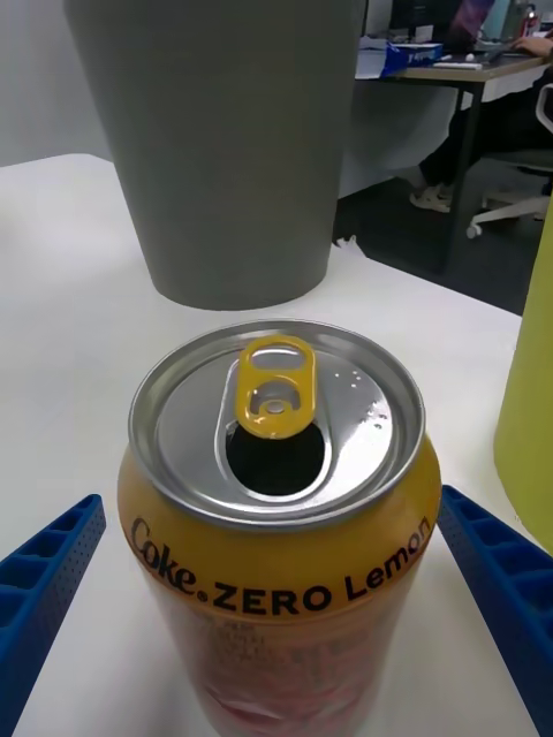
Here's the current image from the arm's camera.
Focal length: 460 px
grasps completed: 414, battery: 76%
> From the camera, how far is pixel (195, 295)?
Roughly 362 mm.
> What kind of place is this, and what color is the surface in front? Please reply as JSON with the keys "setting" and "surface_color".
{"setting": "office", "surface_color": "white"}
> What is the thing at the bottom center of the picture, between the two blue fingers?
An opened drink can
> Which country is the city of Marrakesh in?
Marrakesh is in Morocco.
> Who's closer to the camera, pixel (211, 442) or pixel (78, 253)?
Pixel (211, 442).
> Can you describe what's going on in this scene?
A gripper with blue ribbed fingers is positioned around an opened drink can on a white surface. A large gray tapered container stands behind it, and part of a yellow-green object shows at the right edge. In the background, someone is sitting at a desk with office equipment.
> The can at (278, 507) — depth?
Roughly 75 mm.
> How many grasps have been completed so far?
So far, 414 grasps have been completed.
